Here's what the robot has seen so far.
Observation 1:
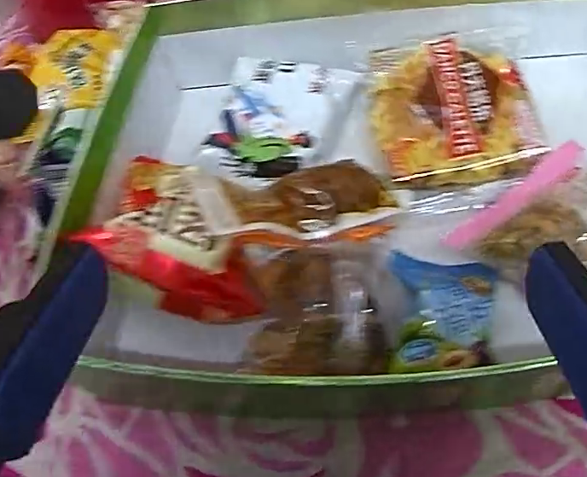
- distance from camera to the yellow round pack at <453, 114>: 241 mm
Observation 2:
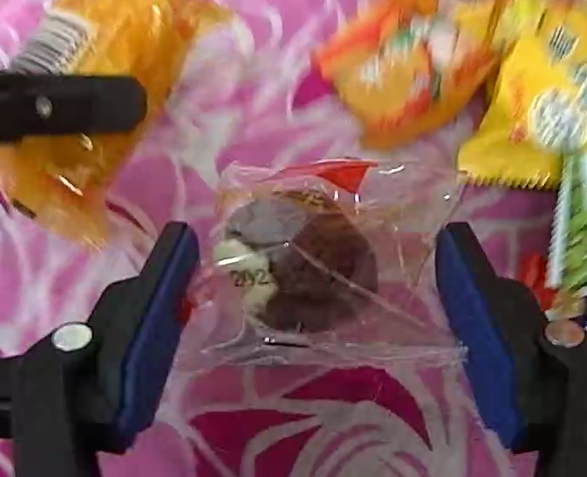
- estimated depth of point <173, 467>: 170 mm
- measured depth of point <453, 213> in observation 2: 197 mm
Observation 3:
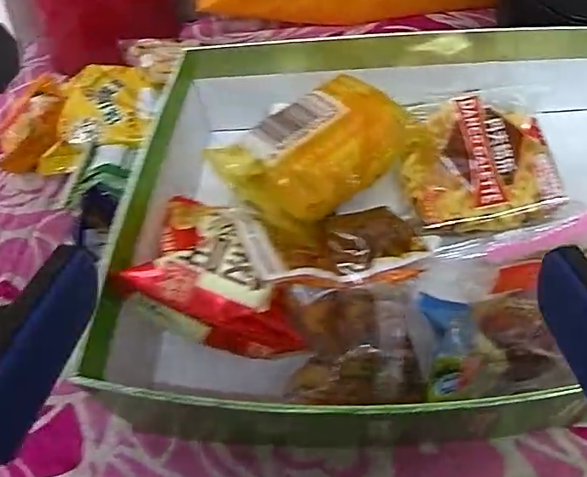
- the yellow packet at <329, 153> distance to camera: 233 mm
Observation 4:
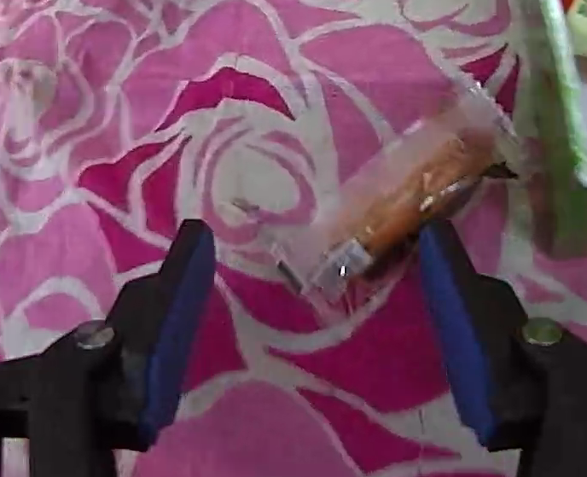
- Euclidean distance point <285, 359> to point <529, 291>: 67 mm
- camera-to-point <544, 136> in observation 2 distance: 167 mm
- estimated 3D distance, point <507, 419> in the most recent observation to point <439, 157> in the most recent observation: 74 mm
